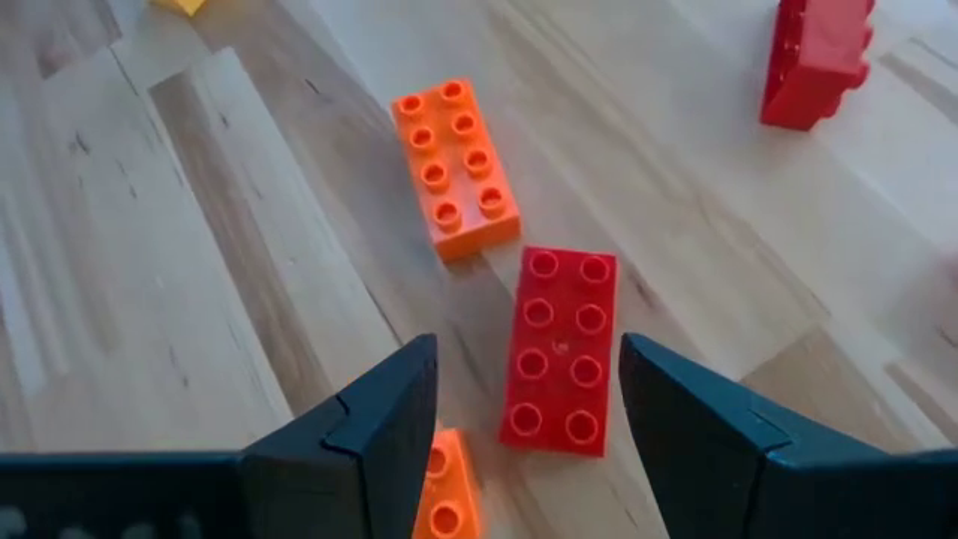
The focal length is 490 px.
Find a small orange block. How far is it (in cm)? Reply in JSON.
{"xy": [464, 192], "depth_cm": 17.2}
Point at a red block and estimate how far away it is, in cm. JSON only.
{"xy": [560, 351], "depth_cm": 14.9}
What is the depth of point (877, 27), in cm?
20.3
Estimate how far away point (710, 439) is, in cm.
7.1
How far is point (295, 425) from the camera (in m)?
0.065
